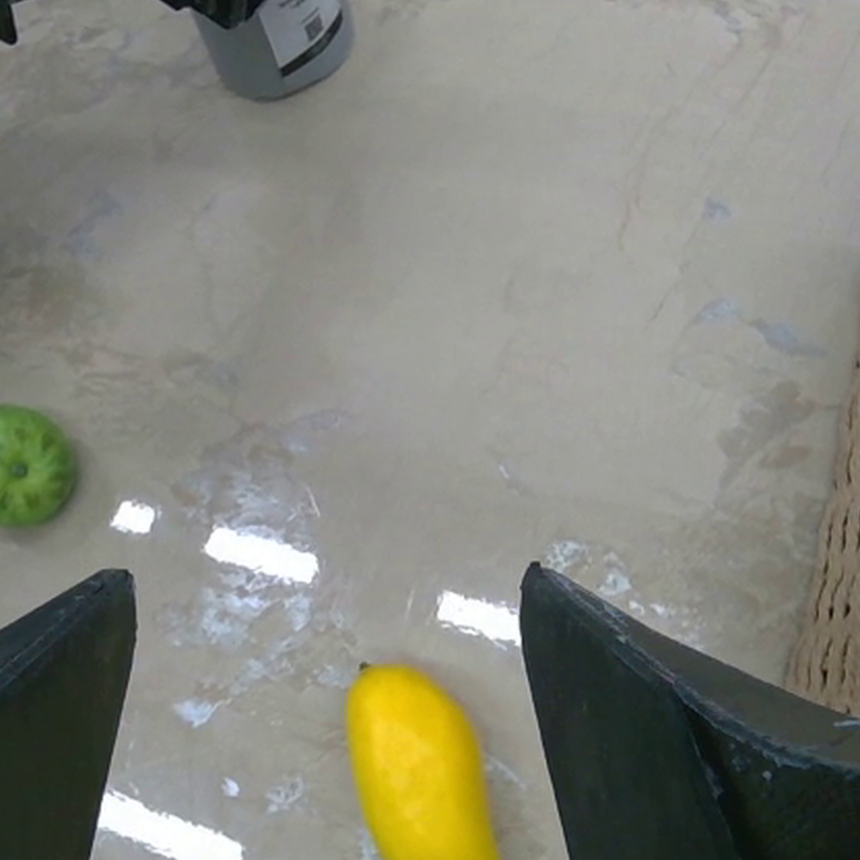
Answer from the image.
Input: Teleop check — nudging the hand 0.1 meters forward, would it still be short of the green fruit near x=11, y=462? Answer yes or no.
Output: yes
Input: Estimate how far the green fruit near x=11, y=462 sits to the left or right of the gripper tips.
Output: 0.185 meters left
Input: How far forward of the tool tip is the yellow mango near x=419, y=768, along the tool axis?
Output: approximately 0.061 meters
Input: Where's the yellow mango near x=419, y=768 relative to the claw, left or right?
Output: right
